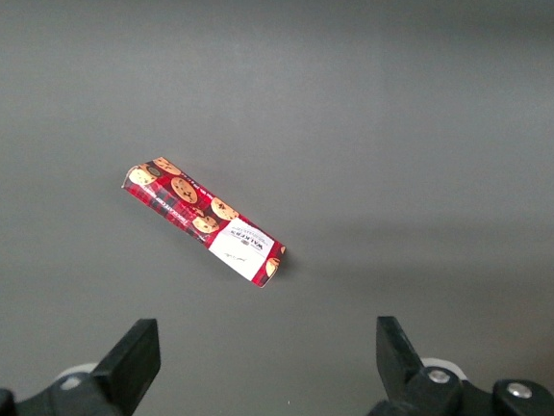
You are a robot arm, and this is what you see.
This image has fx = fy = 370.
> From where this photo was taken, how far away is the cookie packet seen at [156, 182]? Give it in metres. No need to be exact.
~0.48 metres.
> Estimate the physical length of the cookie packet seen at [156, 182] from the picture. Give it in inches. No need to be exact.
~9 inches.
